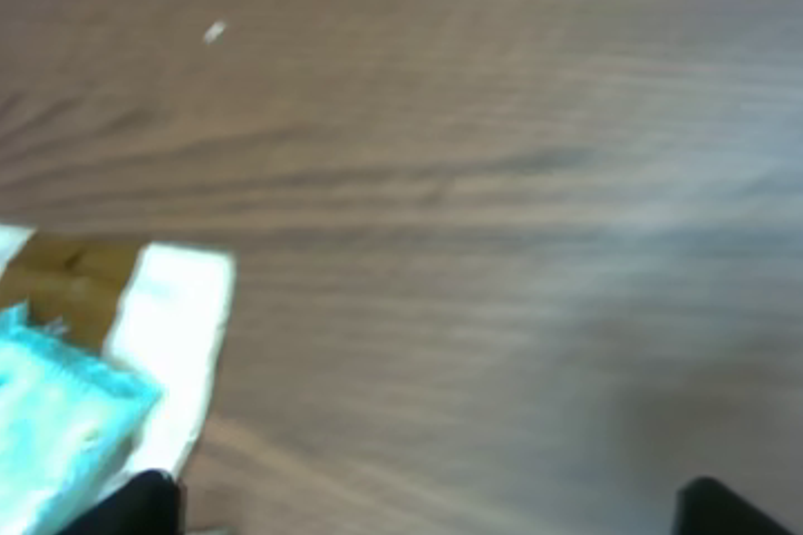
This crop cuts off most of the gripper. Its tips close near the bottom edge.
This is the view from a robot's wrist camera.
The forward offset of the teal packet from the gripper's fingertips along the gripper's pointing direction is 13.3 cm.
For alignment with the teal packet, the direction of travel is left.
